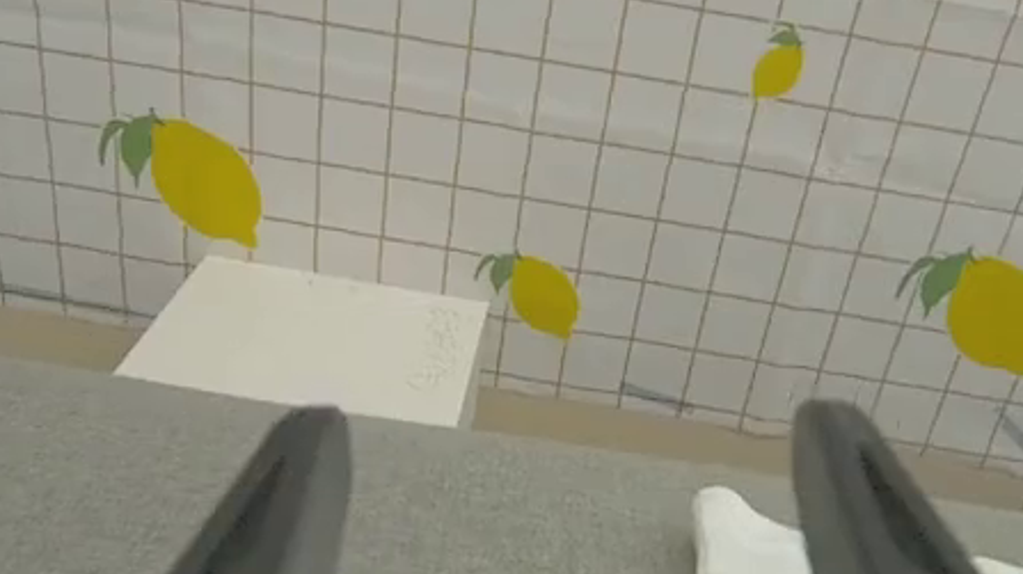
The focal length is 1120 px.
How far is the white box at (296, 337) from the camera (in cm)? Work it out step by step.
True size ≈ 22.8 cm
Edge pixels: (158, 313), (473, 369)
Size in pixels = √((473 − 158)² + (369 − 313)²) = 320 px
Distance from the camera = focal length × true size / size in pixels = 1120 × 22.8 / 320 = 79.8 cm
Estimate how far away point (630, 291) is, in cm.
85.6
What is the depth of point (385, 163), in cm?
81.9
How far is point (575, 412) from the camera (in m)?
0.913
